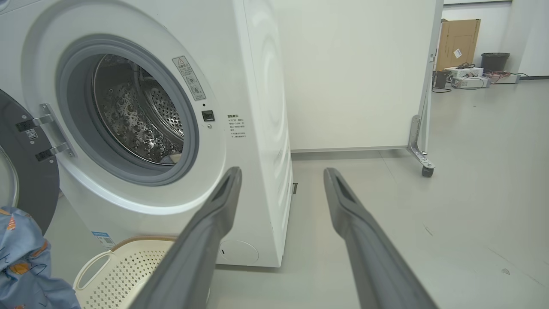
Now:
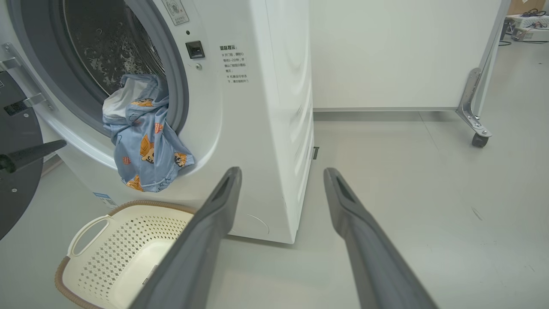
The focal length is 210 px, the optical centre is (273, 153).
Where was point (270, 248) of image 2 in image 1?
[259, 274]
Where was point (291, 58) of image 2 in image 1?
[273, 116]
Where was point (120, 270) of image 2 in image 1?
[117, 306]
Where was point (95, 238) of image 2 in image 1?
[97, 273]
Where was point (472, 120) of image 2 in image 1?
[420, 155]
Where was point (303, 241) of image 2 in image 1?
[288, 266]
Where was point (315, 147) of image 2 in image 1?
[295, 183]
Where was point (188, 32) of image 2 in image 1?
[204, 105]
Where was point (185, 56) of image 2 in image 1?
[199, 120]
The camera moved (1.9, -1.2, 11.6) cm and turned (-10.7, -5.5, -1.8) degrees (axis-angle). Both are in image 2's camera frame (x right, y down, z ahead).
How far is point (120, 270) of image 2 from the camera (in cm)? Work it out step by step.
In image 1: (117, 306)
Lens distortion: too large to triangulate
Depth ~ 51.2 cm
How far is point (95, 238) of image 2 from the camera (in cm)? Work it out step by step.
In image 1: (97, 273)
Lens distortion: too large to triangulate
Depth ~ 46.7 cm
